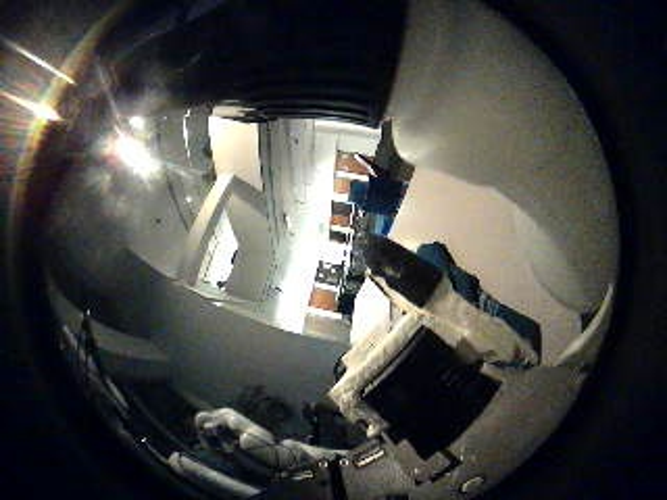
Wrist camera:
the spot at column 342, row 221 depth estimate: 5937mm
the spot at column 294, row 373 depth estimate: 1696mm
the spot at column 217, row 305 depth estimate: 1984mm
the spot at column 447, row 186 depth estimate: 312mm
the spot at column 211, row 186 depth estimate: 3382mm
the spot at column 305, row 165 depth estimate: 4747mm
